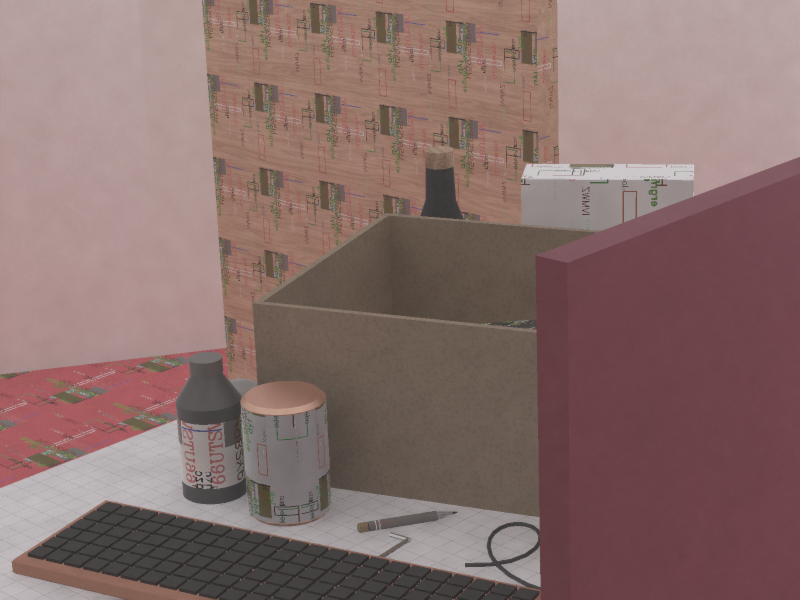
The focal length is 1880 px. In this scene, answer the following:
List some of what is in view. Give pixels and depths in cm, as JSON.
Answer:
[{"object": "can", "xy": [286, 453], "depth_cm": 160.9}, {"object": "keyboard", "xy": [230, 564], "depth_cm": 153.2}]

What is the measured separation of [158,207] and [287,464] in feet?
8.84

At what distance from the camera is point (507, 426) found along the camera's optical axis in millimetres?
1618

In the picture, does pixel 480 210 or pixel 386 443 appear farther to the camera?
pixel 480 210

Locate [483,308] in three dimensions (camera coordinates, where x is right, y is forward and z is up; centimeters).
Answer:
(8.5, 192.3, -0.9)

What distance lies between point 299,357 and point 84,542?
252 millimetres

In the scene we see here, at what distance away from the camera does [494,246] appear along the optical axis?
1.90m

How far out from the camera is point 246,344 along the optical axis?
3945mm

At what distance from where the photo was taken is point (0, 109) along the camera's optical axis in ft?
13.43

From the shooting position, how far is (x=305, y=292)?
1765 millimetres

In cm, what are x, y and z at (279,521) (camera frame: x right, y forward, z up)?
(-10.4, 162.9, -19.2)

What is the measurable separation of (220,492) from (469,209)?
69.61 inches

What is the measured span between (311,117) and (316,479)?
2061 mm

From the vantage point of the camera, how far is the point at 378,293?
1927 mm

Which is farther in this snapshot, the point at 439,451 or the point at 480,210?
the point at 480,210

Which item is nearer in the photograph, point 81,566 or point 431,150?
point 81,566

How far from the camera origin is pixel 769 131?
4556 mm

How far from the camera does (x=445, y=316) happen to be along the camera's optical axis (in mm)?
1943
